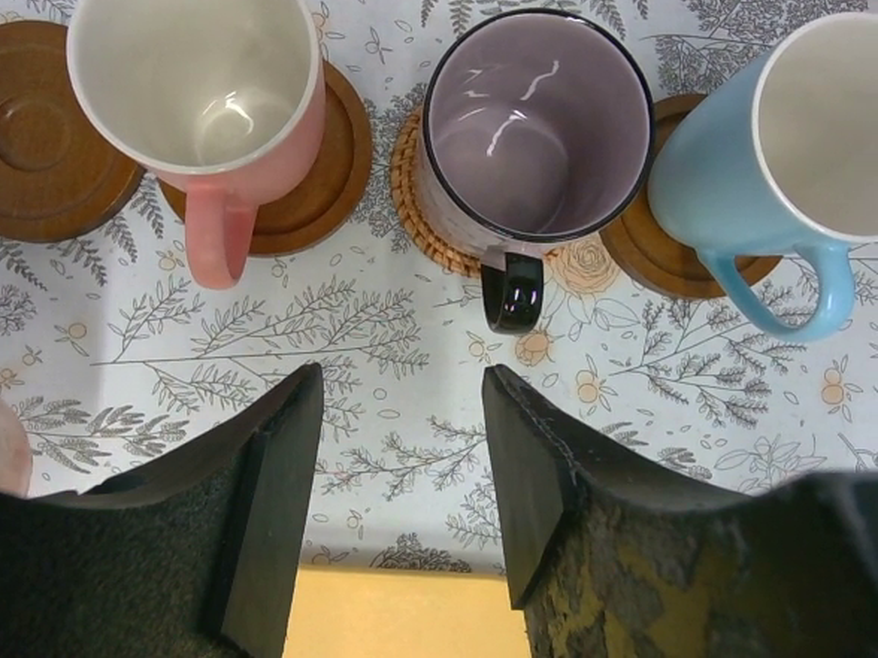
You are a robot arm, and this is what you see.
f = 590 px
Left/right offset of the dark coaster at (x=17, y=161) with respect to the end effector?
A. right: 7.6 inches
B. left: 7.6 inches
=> B
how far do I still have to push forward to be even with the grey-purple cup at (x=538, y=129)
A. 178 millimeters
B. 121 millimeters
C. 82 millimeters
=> A
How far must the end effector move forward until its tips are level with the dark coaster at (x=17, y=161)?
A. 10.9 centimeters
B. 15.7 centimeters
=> B
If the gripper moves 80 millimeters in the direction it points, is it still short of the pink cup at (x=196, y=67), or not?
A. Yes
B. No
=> A
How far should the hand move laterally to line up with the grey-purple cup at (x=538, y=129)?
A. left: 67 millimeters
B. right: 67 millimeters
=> B
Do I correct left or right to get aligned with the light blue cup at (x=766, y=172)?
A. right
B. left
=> A
